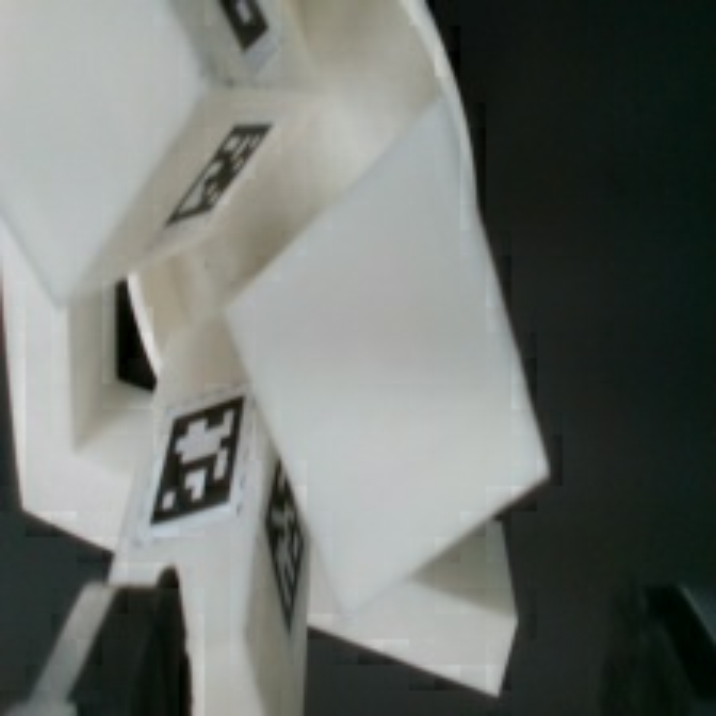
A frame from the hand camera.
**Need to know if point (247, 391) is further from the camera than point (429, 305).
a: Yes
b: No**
a

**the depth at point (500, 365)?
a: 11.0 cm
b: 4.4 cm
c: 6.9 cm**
c

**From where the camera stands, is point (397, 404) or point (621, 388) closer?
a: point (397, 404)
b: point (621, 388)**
a

